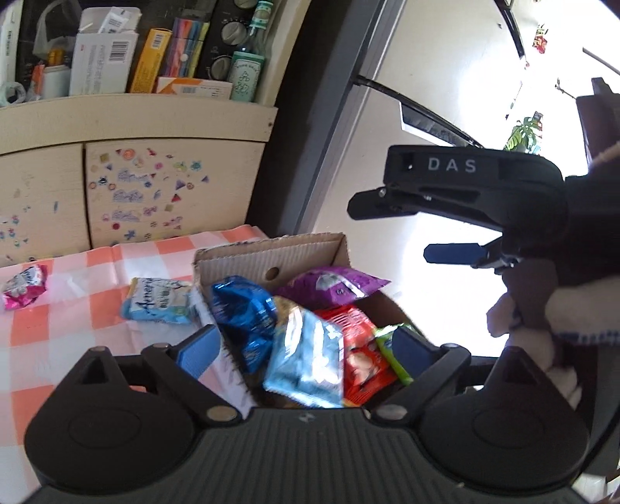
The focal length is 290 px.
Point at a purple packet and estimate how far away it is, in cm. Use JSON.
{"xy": [329, 287], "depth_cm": 28.9}
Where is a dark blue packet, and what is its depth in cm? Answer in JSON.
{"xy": [244, 314], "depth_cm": 20.4}
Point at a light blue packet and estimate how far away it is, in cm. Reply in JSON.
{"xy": [306, 360], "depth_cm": 19.1}
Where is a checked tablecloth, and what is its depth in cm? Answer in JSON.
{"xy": [77, 310], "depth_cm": 24.0}
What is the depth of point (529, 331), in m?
0.094
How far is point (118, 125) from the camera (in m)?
0.260
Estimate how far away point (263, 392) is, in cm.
19.4
